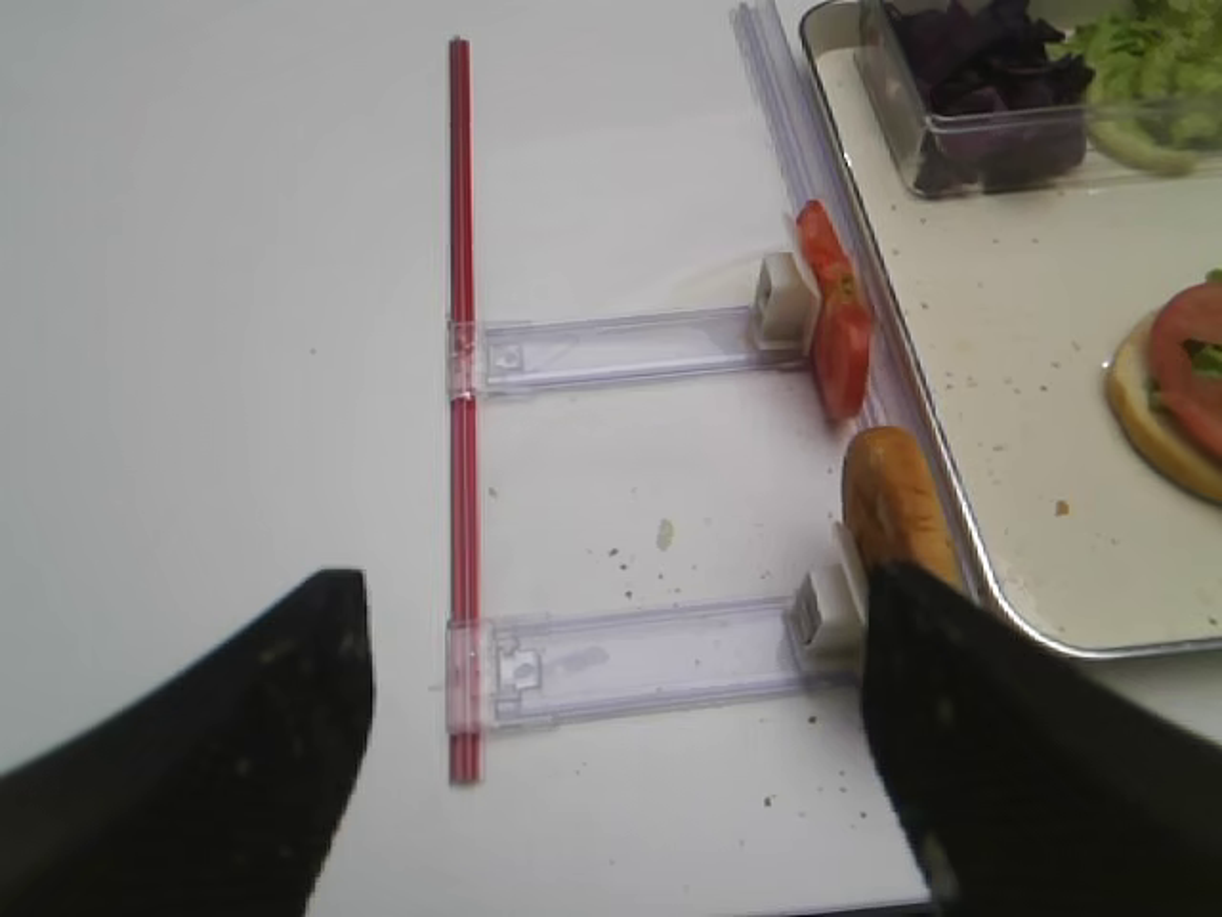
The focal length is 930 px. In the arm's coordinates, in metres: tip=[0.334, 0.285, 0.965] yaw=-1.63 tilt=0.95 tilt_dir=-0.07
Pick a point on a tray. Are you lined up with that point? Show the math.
Tray: pixel (1093, 553)
Spot straight below the gripper: (603, 866)
Gap right in the picture ≈ 0.182 m
Gap up in the picture ≈ 0.104 m
Picture right, in the arm's axes = (cos(yaw), sin(yaw)) = (cos(-1.63), sin(-1.63)) = (-0.059, -0.998)
Picture up, in the arm's axes = (-sin(yaw), cos(yaw)) = (0.998, -0.059)
Move = gap right × picture right + gap up × picture up = 0.182 × (-0.059, -0.998) + 0.104 × (0.998, -0.059) = (0.093, -0.188) m
Target = tip + move = (0.334, 0.285) + (0.093, -0.188) = (0.427, 0.097) m
Distance to move = √(0.093² + (-0.188)²) = 0.210 m
Lined up (within 0.02 m)? 0.210 ≥ 0.02, so no
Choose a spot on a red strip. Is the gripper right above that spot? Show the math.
Red strip: pixel (464, 486)
Spot straight below the gripper: (603, 866)
Gap right in the picture ≈ -0.054 m
Gap up in the picture ≈ 0.137 m
Picture right, in the arm's axes = (cos(yaw), sin(yaw)) = (cos(-1.63), sin(-1.63)) = (-0.059, -0.998)
Picture up, in the arm's axes = (-sin(yaw), cos(yaw)) = (0.998, -0.059)
Move = gap right × picture right + gap up × picture up = -0.054 × (-0.059, -0.998) + 0.137 × (0.998, -0.059) = (0.140, 0.046) m
Target = tip + move = (0.334, 0.285) + (0.140, 0.046) = (0.474, 0.331) m
Distance to move = √(0.140² + 0.046²) = 0.147 m
Lined up (within 0.02 m)? 0.147 ≥ 0.02, so no
